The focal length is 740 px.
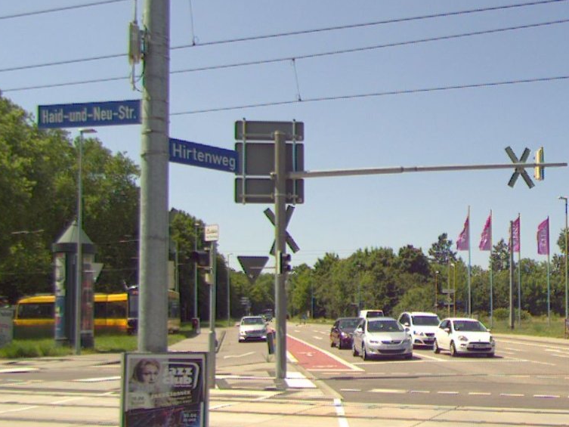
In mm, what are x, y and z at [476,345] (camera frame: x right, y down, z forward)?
(7148, 4704, 27061)

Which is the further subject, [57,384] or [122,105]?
[57,384]

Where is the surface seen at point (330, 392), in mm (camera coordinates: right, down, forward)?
(904, 3425, 14824)

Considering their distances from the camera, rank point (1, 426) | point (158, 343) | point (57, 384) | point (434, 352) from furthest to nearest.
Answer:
point (434, 352) > point (57, 384) > point (1, 426) > point (158, 343)

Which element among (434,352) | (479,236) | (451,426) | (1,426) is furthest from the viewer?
(479,236)

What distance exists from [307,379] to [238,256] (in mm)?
4345

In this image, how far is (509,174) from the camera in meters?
20.6

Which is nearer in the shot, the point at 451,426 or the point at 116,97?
the point at 116,97

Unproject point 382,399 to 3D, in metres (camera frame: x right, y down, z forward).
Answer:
(1.78, 3.27, 13.44)

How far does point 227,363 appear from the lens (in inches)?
883

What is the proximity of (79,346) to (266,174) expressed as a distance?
614 inches

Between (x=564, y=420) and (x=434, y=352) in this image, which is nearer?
(x=564, y=420)

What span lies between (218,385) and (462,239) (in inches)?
2409

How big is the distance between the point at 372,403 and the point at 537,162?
1080 cm

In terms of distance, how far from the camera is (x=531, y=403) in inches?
481

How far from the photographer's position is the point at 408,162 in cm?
2035

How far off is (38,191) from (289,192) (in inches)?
1483

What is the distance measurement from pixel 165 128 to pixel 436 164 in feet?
47.7

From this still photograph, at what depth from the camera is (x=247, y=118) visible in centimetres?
2086

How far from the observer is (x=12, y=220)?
60.1m

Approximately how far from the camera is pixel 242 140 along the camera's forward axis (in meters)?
20.7

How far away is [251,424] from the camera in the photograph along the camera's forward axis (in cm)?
1106

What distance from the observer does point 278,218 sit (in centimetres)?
1998
